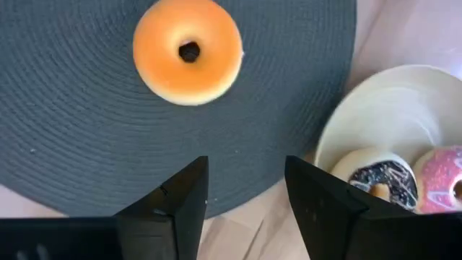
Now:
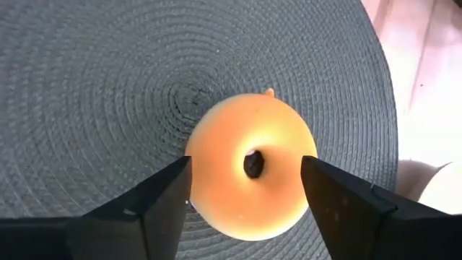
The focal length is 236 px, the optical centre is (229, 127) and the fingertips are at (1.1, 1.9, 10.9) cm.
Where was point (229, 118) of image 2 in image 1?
[160, 14]
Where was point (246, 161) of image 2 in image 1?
[182, 49]
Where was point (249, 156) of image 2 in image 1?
[185, 45]
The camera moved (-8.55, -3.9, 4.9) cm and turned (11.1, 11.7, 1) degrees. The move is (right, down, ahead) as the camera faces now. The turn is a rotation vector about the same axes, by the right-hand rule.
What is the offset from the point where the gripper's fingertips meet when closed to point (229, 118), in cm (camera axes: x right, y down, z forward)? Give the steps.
Same point in image 1: (160, 14)
Lens distortion: small
With the camera's turn undone = (160, 14) rotated by (-11.1, -11.7, -1) degrees = (109, 61)
Shift in x = 109 − 229 = -120 px
Pixels from centre = 109 − 229 = -120 px
Depth = (focal length × move right − pixels from centre × move ahead) ÷ shift = (236 × (-8.55) − (-120) × 4.9) ÷ (-120) = (-2017.8 − (-588)) ÷ (-120) = -1429.8 ÷ (-120) = 11.9 cm
Right of the camera = (x − centre x) × depth ÷ focal length = (229 − 229) × 11.9 ÷ 236 = 0.0 cm
Down from the camera = (y − centre y) × depth ÷ focal length = (118 − 127) × 11.9 ÷ 236 = -0.5 cm
From the fingertips = (right, down, depth) − fingertips = (0.0, -0.5, 11.9) − (1.1, 1.9, 10.9) = (-1.1, -2.4, 1.0) cm
Between the fingers? no
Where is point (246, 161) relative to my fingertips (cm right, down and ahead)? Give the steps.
Same point in image 1: (182, 49)
Lens distortion: small
With the camera's turn undone = (182, 49) rotated by (-11.1, -11.7, -1) degrees = (131, 95)
Shift in x = 131 − 246 = -115 px
Pixels from centre = 131 − 229 = -98 px
Depth = (focal length × move right − pixels from centre × move ahead) ÷ shift = (236 × (-8.55) − (-98) × 4.9) ÷ (-115) = (-2017.8 − (-480.2)) ÷ (-115) = -1537.6 ÷ (-115) = 13.4 cm
Right of the camera = (x − centre x) × depth ÷ focal length = (246 − 229) × 13.4 ÷ 236 = 1.0 cm
Down from the camera = (y − centre y) × depth ÷ focal length = (161 − 127) × 13.4 ÷ 236 = 1.9 cm
From the fingertips = (right, down, depth) − fingertips = (1.0, 1.9, 13.4) − (1.1, 1.9, 10.9) = (-0.1, 0.0, 2.5) cm
Between the fingers? no
